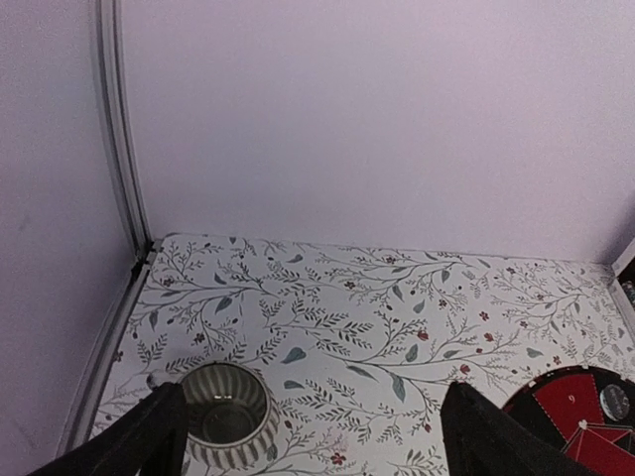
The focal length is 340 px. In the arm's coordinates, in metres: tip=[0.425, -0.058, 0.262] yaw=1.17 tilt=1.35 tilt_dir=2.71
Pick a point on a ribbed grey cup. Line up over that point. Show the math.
Ribbed grey cup: pixel (234, 416)
Going straight down, the gripper lands: below the picture
Gap right in the picture ≈ -0.050 m
Gap up in the picture ≈ 0.081 m
Picture right, in the arm's axes = (cos(yaw), sin(yaw)) = (cos(1.17), sin(1.17)) = (0.390, 0.921)
Picture up, in the arm's axes = (-sin(yaw), cos(yaw)) = (-0.921, 0.390)
Move = gap right × picture right + gap up × picture up = -0.050 × (0.390, 0.921) + 0.081 × (-0.921, 0.390) = (-0.094, -0.014) m
Goal = tip + move = (0.425, -0.058) + (-0.094, -0.014) = (0.331, -0.072) m
Length of the move = √((-0.094)² + (-0.014)²) = 0.095 m
Lined up to begin with (within 0.02 m)? 0.095 ≥ 0.02, so no
